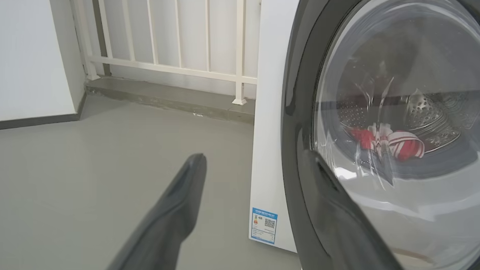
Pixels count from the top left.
Looking at the picture, what's the actual width of the blue label at (264, 226)?
A: 64 mm B: 132 mm
-> A
what's the real distance the blue label at (264, 226) to the white railing at (175, 13)
A: 4129 mm B: 1053 mm C: 2085 mm D: 8177 mm
-> B
From the camera's point of view, which is nearer: the blue label at (264, 226) or the white railing at (175, 13)?
A: the white railing B: the blue label
-> B
